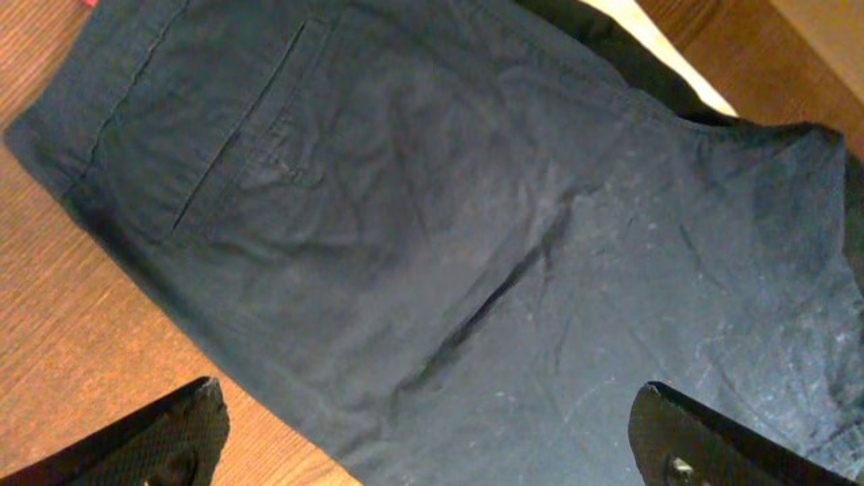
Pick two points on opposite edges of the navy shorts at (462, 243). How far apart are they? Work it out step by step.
Actual size ≈ 46.1 cm
Edge pixels: (103, 243), (844, 243)
Size in the image = 844 - 103 = 741 px
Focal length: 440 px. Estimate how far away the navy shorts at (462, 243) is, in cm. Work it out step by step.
Distance from the camera = focal length · actual size / size in the image = 440 · 46.1 / 741 = 27.4 cm
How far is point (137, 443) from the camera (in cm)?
6.6
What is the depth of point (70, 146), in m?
0.235
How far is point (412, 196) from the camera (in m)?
0.253
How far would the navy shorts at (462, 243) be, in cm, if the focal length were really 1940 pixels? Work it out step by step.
Distance from the camera = focal length · actual size / size in the image = 1940 · 46.1 / 741 = 120.7 cm
